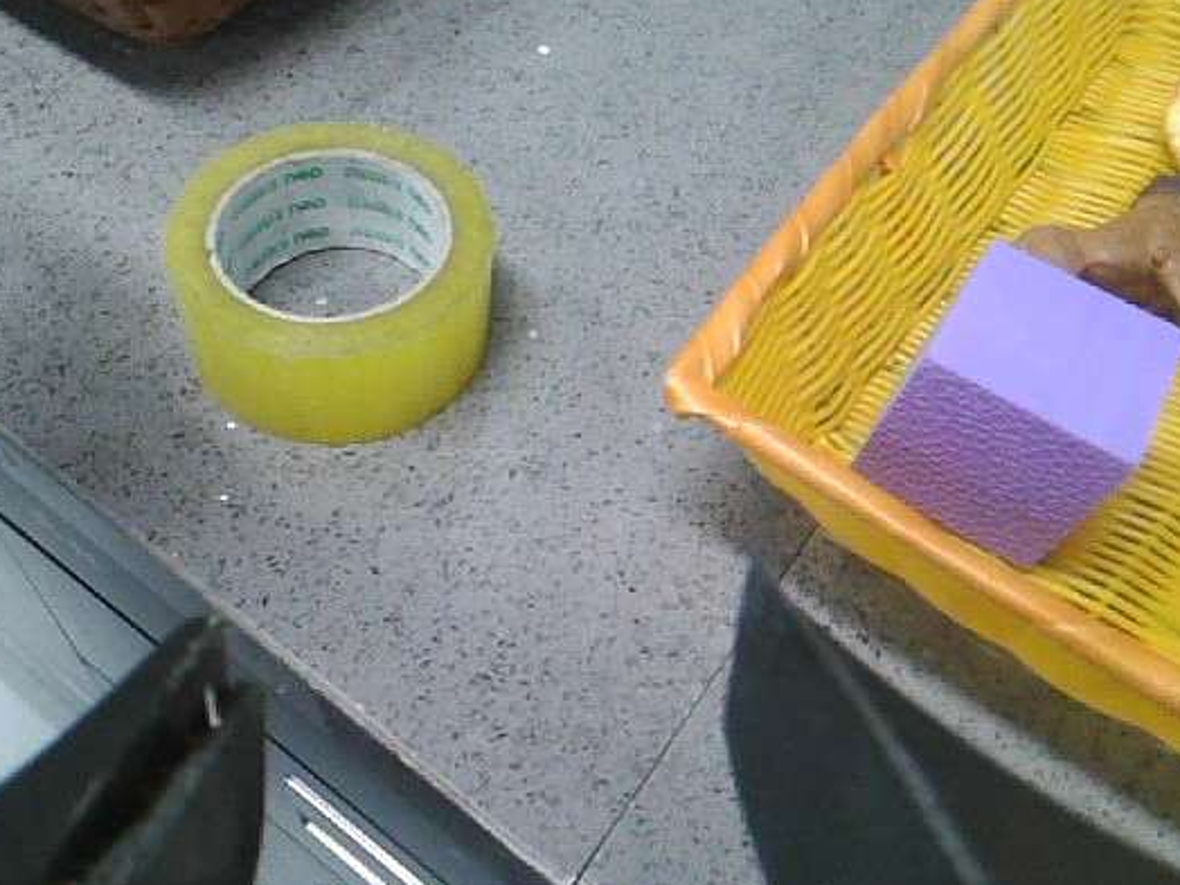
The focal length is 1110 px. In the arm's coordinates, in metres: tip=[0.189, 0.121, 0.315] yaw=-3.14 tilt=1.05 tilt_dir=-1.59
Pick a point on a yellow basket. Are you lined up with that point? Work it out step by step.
Yellow basket: at (1025, 124)
Going straight down, the gripper lands: below the picture
Gap right in the picture ≈ 0.222 m
Gap up in the picture ≈ 0.313 m
Picture right, in the arm's axes = (cos(yaw), sin(yaw)) = (cos(-3.14), sin(-3.14)) = (-1.000, -0.002)
Picture up, in the arm's axes = (-sin(yaw), cos(yaw)) = (0.002, -1.000)
Move = gap right · picture right + gap up · picture up = 0.222 · (-1.000, -0.002) + 0.313 · (0.002, -1.000) = (-0.221, -0.313) m
Goal = tip + move = (0.189, 0.121) + (-0.221, -0.313) = (-0.032, -0.192) m
Length of the move = √((-0.221)² + (-0.313)²) = 0.383 m
Lined up (within 0.02 m)? 0.383 ≥ 0.02, so no
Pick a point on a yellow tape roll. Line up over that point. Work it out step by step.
Yellow tape roll: at (296, 192)
Going straight down, the gripper lands: below the picture
Gap right in the picture ≈ -0.064 m
Gap up in the picture ≈ 0.265 m
Picture right, in the arm's axes = (cos(yaw), sin(yaw)) = (cos(-3.14), sin(-3.14)) = (-1.000, -0.002)
Picture up, in the arm's axes = (-sin(yaw), cos(yaw)) = (0.002, -1.000)
Move = gap right · picture right + gap up · picture up = -0.064 · (-1.000, -0.002) + 0.265 · (0.002, -1.000) = (0.065, -0.265) m
Goal = tip + move = (0.189, 0.121) + (0.065, -0.265) = (0.254, -0.144) m
Length of the move = √(0.065² + (-0.265)²) = 0.273 m
Already lined up (within 0.02 m)? 0.273 ≥ 0.02, so no
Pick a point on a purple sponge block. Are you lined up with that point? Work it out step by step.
Purple sponge block: at (1021, 417)
Going straight down, the gripper lands: below the picture
Gap right in the picture ≈ 0.148 m
Gap up in the picture ≈ 0.135 m
Picture right, in the arm's axes = (cos(yaw), sin(yaw)) = (cos(-3.14), sin(-3.14)) = (-1.000, -0.002)
Picture up, in the arm's axes = (-sin(yaw), cos(yaw)) = (0.002, -1.000)
Move = gap right · picture right + gap up · picture up = 0.148 · (-1.000, -0.002) + 0.135 · (0.002, -1.000) = (-0.148, -0.135) m
Goal = tip + move = (0.189, 0.121) + (-0.148, -0.135) = (0.041, -0.014) m
Length of the move = √((-0.148)² + (-0.135)²) = 0.200 m
Lined up (within 0.02 m)? 0.200 ≥ 0.02, so no
